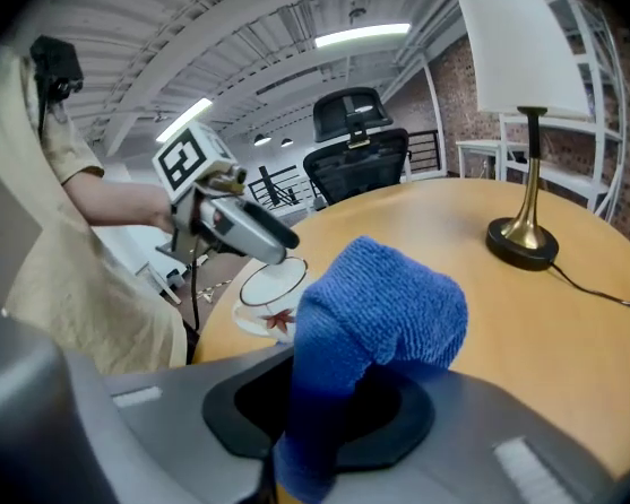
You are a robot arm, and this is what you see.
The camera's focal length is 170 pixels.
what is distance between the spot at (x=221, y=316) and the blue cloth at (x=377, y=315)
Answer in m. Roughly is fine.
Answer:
0.33
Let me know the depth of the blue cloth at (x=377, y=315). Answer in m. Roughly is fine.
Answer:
0.06
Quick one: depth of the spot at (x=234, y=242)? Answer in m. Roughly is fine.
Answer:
0.17
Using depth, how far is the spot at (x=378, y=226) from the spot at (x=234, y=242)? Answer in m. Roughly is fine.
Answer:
0.32
